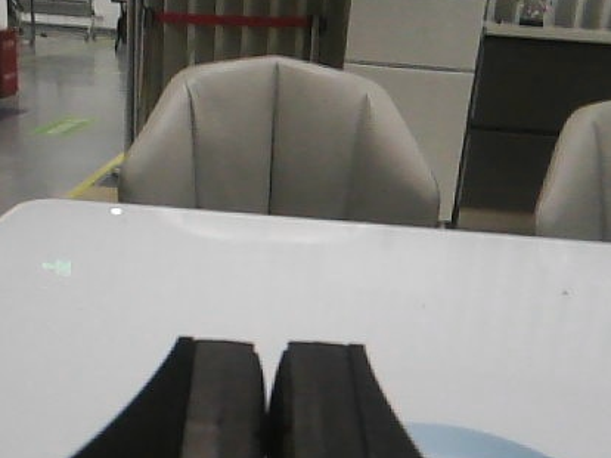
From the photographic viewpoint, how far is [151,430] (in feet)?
0.29

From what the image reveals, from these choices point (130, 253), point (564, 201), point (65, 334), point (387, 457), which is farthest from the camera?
point (564, 201)

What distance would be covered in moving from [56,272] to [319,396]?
0.65m

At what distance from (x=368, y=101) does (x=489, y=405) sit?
0.74 m

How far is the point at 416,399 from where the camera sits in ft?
1.73

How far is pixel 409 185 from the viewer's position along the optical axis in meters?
1.12

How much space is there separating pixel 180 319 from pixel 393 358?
0.600ft

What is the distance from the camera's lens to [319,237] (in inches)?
34.24

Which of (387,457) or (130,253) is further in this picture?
(130,253)

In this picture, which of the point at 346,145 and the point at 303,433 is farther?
the point at 346,145

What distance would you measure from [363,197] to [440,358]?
599 millimetres

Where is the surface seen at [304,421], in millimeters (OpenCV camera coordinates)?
(0, 24, 92)

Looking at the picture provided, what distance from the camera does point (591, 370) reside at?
1.964 ft

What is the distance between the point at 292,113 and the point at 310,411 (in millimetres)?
1132

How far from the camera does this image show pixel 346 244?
85.4 cm

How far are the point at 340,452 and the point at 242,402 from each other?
0.02m

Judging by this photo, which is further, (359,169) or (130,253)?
(359,169)

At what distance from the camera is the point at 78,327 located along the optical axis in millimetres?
590

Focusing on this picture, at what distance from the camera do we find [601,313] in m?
0.72

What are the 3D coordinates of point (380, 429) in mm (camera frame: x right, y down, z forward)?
(9, 25, 93)

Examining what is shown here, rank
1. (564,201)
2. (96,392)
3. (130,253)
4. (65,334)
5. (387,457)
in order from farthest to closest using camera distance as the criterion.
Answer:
1. (564,201)
2. (130,253)
3. (65,334)
4. (96,392)
5. (387,457)

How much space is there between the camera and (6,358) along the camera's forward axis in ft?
1.75

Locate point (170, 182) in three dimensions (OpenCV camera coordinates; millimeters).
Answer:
(-210, -72, 1114)
